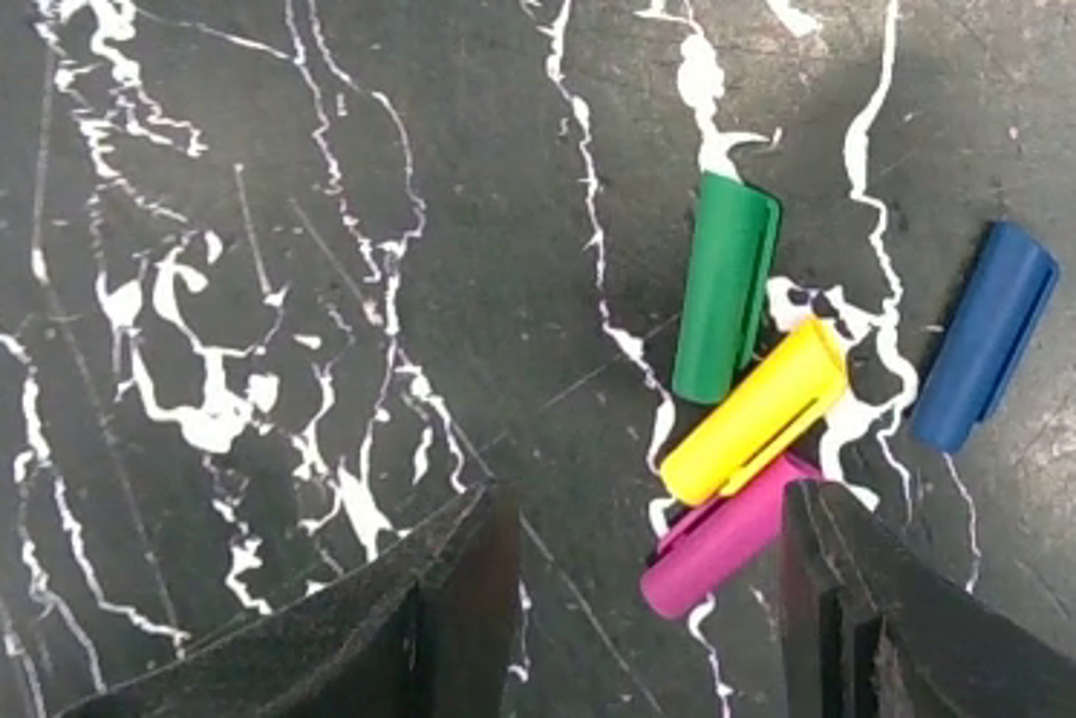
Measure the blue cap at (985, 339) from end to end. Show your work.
Physical size ≈ 4.1 cm
Opposite edges: (939, 449), (1030, 237)
Size in the image = sqrt((1030 - 939)^2 + (449 - 237)^2) = 231 px
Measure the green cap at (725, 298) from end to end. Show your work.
Physical size ≈ 4.0 cm
Opposite edges: (710, 401), (743, 184)
Size in the image = sqrt((743 - 710)^2 + (401 - 184)^2) = 219 px
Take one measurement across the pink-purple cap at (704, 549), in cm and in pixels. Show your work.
Physical size ≈ 4.2 cm
Opposite edges: (646, 599), (806, 462)
Size in the image = sqrt((806 - 646)^2 + (599 - 462)^2) = 211 px
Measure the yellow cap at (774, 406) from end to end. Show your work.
Physical size ≈ 4.1 cm
Opposite edges: (682, 498), (835, 346)
Size in the image = sqrt((835 - 682)^2 + (498 - 346)^2) = 216 px
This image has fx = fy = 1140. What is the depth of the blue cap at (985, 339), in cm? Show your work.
Depth = focal length * physical size / size in the image = 1140 * 4.1 / 231 = 20.2 cm
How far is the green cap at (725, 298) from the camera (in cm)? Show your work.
Depth = focal length * physical size / size in the image = 1140 * 4.0 / 219 = 20.8 cm
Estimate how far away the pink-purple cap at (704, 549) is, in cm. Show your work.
Depth = focal length * physical size / size in the image = 1140 * 4.2 / 211 = 22.7 cm
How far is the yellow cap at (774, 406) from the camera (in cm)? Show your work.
Depth = focal length * physical size / size in the image = 1140 * 4.1 / 216 = 21.6 cm
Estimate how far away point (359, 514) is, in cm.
23.6
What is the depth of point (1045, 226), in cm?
20.4
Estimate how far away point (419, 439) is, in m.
0.230
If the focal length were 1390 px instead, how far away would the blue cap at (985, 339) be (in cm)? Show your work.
Depth = focal length * physical size / size in the image = 1390 * 4.1 / 231 = 24.7 cm
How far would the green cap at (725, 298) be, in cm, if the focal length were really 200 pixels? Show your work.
Depth = focal length * physical size / size in the image = 200 * 4.0 / 219 = 3.7 cm
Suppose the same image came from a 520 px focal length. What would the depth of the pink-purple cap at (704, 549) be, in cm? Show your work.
Depth = focal length * physical size / size in the image = 520 * 4.2 / 211 = 10.4 cm
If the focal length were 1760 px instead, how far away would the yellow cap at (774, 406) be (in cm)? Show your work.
Depth = focal length * physical size / size in the image = 1760 * 4.1 / 216 = 33.4 cm
